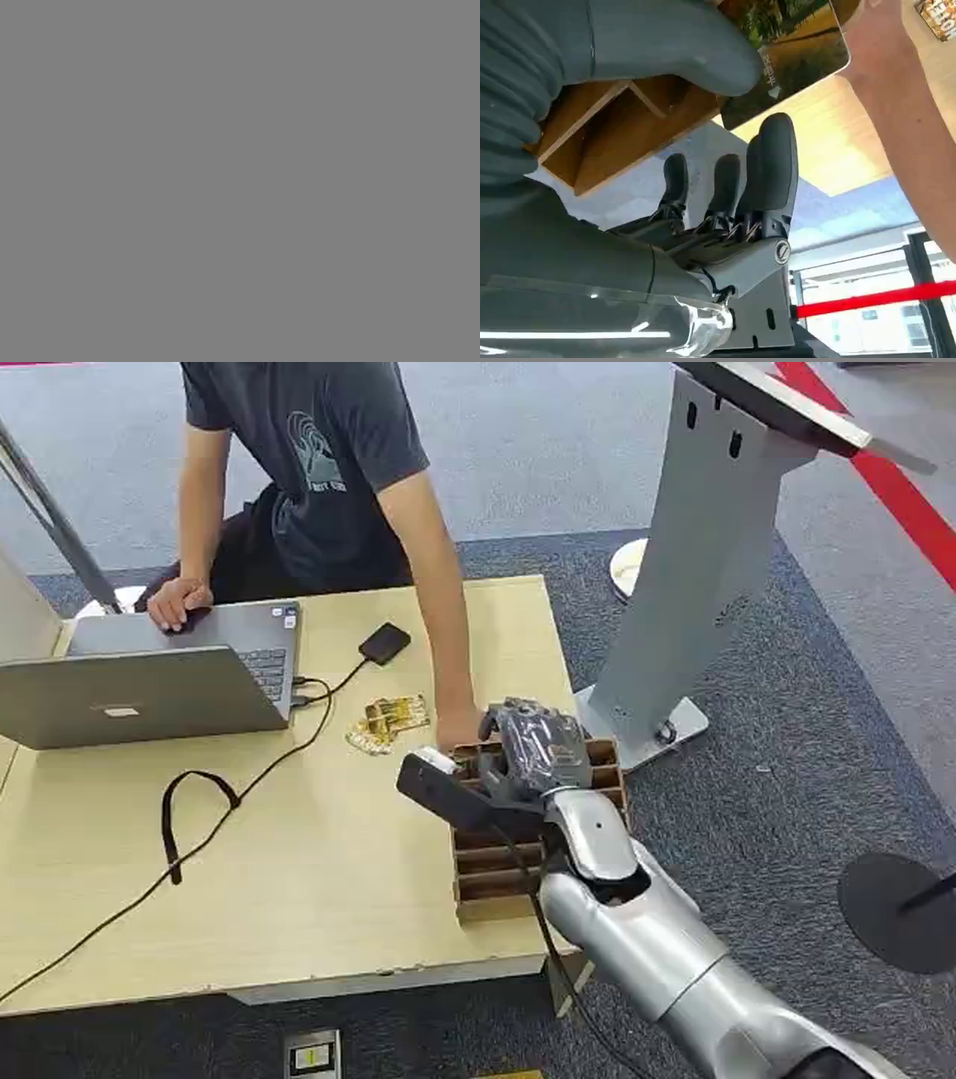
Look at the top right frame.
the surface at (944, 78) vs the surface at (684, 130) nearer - the surface at (684, 130)
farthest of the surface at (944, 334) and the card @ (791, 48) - the surface at (944, 334)
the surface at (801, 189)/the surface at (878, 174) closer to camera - the surface at (878, 174)
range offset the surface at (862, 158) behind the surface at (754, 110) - 12.8 in
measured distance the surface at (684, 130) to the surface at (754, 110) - 1.5 in
